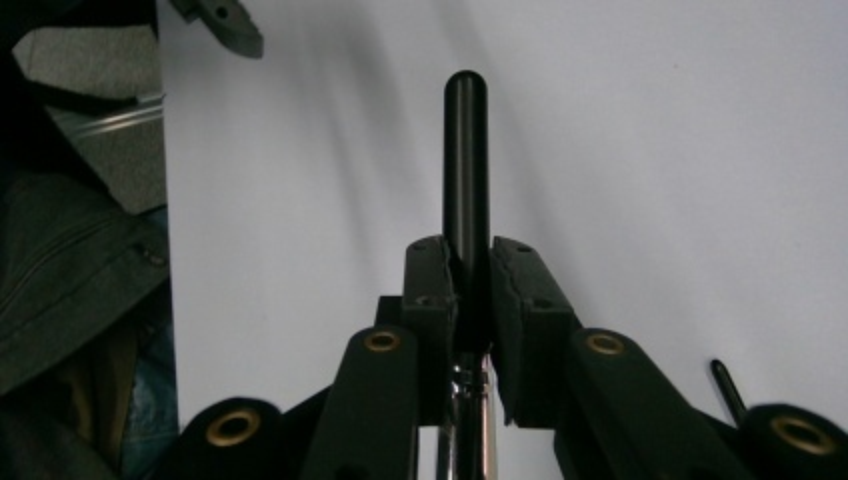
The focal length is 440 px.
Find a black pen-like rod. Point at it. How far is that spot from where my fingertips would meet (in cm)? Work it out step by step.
Where the fingertips would meet: at (457, 265), depth ≈ 11.2 cm
Black pen-like rod: at (463, 207), depth ≈ 9.1 cm
Forward = object depth - fingertip depth = 9.1 - 11.2 = -2.1 cm
Right of the fingertips ≈ -0.1 cm
Down from the fingertips ≈ -1.3 cm
Straight-line distance = √(forward² + right² + down²) = √((-2.1)² + (-0.1)² + (-1.3)²) = 2.5 cm
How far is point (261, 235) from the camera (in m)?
0.233
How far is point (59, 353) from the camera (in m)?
0.255
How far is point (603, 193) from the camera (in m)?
0.224
